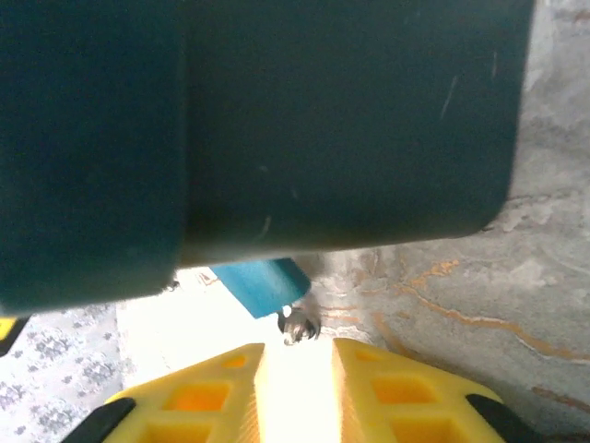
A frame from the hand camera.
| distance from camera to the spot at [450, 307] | 7.7 cm |
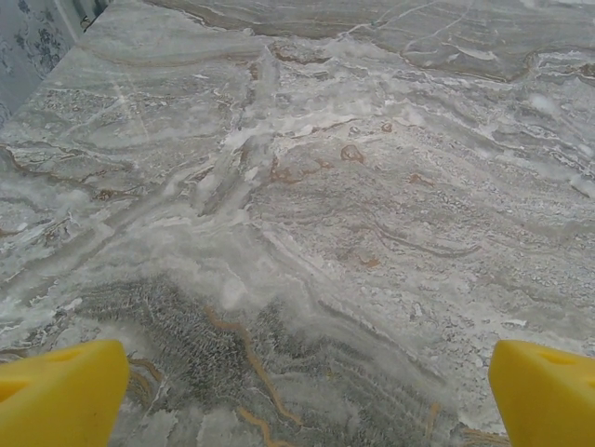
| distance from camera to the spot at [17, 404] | 6.2 cm |
